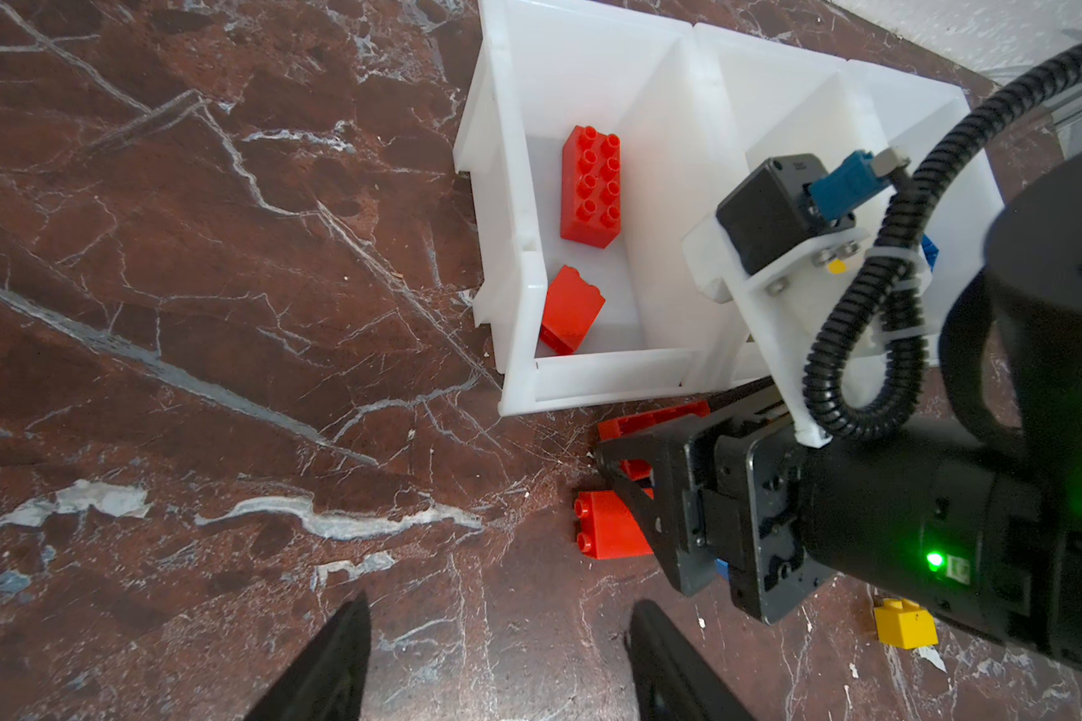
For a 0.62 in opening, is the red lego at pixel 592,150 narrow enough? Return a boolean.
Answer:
False
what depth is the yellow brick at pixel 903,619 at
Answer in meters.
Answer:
Its depth is about 0.272 m.
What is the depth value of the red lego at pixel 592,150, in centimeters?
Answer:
That's 26.1 cm.
